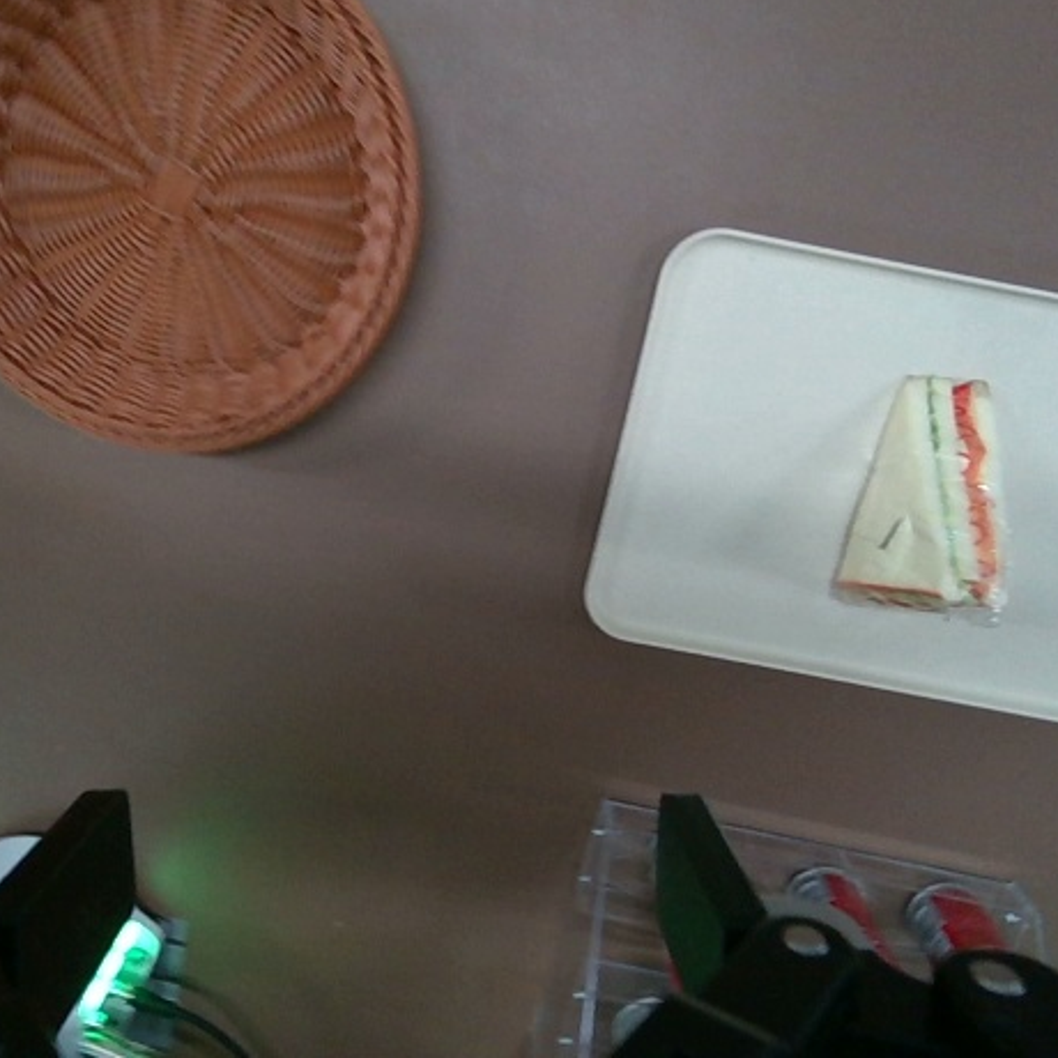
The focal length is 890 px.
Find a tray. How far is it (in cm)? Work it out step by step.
Position in the image: (780, 343)
Endpoints: (872, 687), (952, 274)
Span in pixels = sqrt((952 - 872)^2 + (687 - 274)^2) = 421 px
True span ≈ 26.9 cm
Depth = focal length * true span / span in pixels = 890 * 26.9 / 421 = 56.9 cm
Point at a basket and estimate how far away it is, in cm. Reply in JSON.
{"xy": [157, 150], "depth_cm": 51.8}
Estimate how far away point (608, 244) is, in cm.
52.7
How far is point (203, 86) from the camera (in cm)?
50.3
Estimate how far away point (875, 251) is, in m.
0.517
